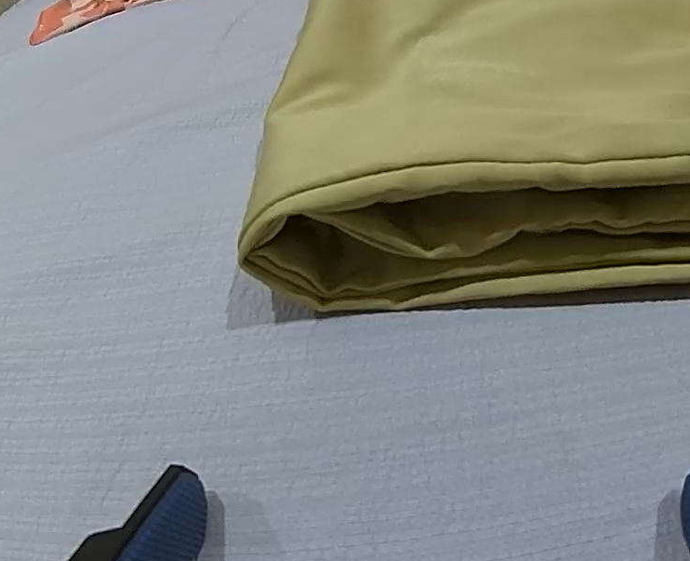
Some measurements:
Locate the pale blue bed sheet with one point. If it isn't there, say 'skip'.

(32,267)

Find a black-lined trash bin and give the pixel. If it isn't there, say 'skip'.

skip

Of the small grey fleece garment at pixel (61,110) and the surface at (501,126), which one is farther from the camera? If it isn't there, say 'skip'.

skip

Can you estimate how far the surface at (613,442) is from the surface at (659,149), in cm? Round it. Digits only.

7

